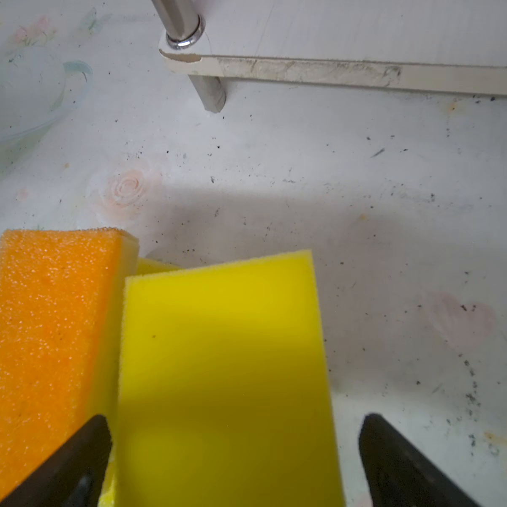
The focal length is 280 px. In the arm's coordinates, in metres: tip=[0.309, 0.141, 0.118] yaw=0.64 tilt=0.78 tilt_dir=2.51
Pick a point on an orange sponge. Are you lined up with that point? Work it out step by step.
Orange sponge: at (34, 333)
Going straight down, the gripper lands at: (237, 427)
Offset right in the image ~ -0.097 m
Offset up in the image ~ 0.029 m
Image right, in the arm's axes = (cos(yaw), sin(yaw)) = (cos(0.64), sin(0.64)) = (0.802, 0.597)
Image up, in the arm's axes = (-sin(yaw), cos(yaw)) = (-0.597, 0.802)
Move = offset right * image right + offset up * image up = -0.097 * (0.802, 0.597) + 0.029 * (-0.597, 0.802) = (-0.095, -0.035) m
Goal = tip + move = (0.309, 0.141) + (-0.095, -0.035) = (0.214, 0.106) m
Length of the move = sqrt((-0.095)**2 + (-0.035)**2) = 0.101 m
Lined up (within 0.02 m)? 0.101 >= 0.02, so no
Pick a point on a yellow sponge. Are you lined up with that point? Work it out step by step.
Yellow sponge: at (223, 351)
Going straight down, the gripper lands at: (237, 427)
Offset right in the image ~ -0.002 m
Offset up in the image ~ 0.023 m
Image right, in the arm's axes = (cos(yaw), sin(yaw)) = (cos(0.64), sin(0.64)) = (0.802, 0.597)
Image up, in the arm's axes = (-sin(yaw), cos(yaw)) = (-0.597, 0.802)
Move = offset right * image right + offset up * image up = -0.002 * (0.802, 0.597) + 0.023 * (-0.597, 0.802) = (-0.015, 0.017) m
Goal = tip + move = (0.309, 0.141) + (-0.015, 0.017) = (0.294, 0.158) m
Length of the move = sqrt((-0.015)**2 + 0.017**2) = 0.023 m
Lined up (within 0.02 m)? 0.023 >= 0.02, so no
